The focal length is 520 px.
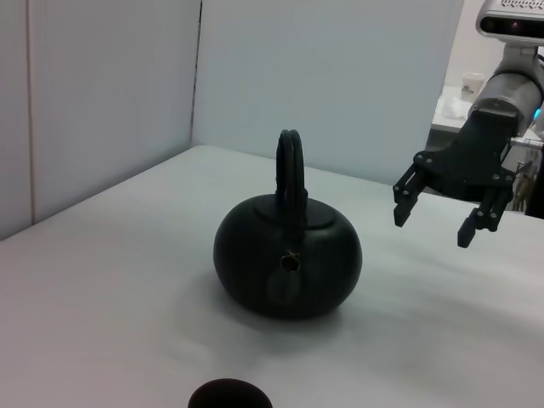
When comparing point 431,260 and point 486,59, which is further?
point 486,59

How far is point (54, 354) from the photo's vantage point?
0.377 m

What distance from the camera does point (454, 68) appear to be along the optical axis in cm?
220.3

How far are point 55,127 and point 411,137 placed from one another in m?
0.531

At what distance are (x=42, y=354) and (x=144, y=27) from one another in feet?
1.503

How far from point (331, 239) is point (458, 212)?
0.411m

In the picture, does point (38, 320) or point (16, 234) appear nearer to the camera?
point (38, 320)

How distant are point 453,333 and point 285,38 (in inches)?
21.17

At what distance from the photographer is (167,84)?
30.79 inches

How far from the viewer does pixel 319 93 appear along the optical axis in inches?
33.03

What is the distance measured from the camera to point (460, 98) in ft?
6.918

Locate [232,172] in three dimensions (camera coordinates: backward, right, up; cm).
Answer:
(-80.6, -5.3, 5.3)

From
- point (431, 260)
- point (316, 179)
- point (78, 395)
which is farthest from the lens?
point (316, 179)

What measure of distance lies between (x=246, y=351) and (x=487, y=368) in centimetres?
19.8

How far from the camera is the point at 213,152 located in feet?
2.918

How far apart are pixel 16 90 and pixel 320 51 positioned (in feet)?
1.553

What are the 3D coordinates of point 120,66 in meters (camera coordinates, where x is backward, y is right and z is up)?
(-0.651, -0.182, 0.174)

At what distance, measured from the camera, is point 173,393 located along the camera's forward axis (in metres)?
0.355

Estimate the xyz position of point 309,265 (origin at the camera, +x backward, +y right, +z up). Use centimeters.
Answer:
(-40.0, 3.4, -4.6)

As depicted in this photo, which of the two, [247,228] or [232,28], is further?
[232,28]

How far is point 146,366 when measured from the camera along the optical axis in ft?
1.232

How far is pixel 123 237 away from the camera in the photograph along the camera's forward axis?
556 mm

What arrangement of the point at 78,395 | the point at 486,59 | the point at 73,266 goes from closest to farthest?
the point at 78,395 → the point at 73,266 → the point at 486,59
